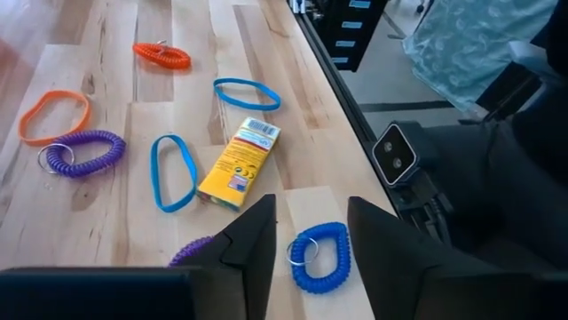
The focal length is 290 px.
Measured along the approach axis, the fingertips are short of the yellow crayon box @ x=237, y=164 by 13.1 cm.
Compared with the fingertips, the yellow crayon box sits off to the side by 5.1 cm to the left.
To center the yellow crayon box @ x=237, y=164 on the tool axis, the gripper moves 5.1 cm to the left and 2.9 cm down.
